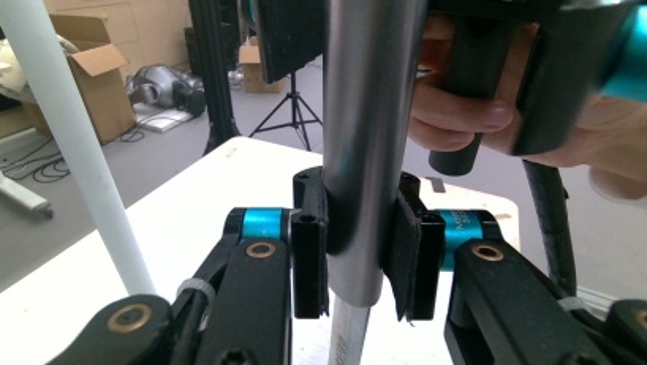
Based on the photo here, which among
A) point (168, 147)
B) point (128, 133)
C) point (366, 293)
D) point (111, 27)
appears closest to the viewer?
point (366, 293)

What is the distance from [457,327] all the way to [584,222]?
191.6 cm

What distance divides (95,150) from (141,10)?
9.766 feet

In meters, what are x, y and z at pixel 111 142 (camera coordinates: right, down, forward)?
(-1.267, -0.236, 2.025)

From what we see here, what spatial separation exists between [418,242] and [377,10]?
4.7cm

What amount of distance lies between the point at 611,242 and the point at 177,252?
5.745 feet

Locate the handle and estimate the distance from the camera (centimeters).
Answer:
[372,149], 7.3 centimeters

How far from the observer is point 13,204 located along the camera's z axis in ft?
4.967

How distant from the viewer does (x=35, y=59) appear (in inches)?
6.33

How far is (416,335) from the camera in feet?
1.223

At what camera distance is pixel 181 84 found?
2368 millimetres

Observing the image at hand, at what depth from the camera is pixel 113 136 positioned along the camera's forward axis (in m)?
2.045

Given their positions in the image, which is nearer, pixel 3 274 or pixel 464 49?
pixel 464 49

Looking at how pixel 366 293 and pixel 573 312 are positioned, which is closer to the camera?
pixel 573 312

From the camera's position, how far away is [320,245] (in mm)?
76

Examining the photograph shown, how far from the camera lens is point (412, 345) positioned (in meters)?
0.364

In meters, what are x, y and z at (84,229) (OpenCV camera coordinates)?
(-0.989, 0.197, 1.402)

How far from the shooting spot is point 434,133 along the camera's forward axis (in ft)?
0.520
